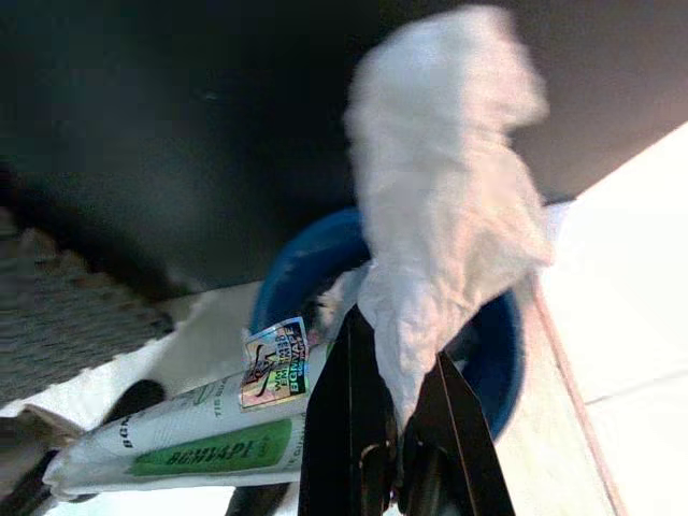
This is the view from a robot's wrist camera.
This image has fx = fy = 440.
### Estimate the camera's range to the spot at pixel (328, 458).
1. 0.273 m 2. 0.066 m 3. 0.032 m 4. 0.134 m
2.

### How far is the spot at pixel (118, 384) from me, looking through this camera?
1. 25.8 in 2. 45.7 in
1.

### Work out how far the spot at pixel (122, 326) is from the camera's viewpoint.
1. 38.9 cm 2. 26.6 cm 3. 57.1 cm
3.

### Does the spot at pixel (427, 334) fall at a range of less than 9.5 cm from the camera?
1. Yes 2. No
1.

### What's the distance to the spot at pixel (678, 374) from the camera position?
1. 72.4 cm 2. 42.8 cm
1.

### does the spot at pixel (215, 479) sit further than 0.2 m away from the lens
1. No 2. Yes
1.

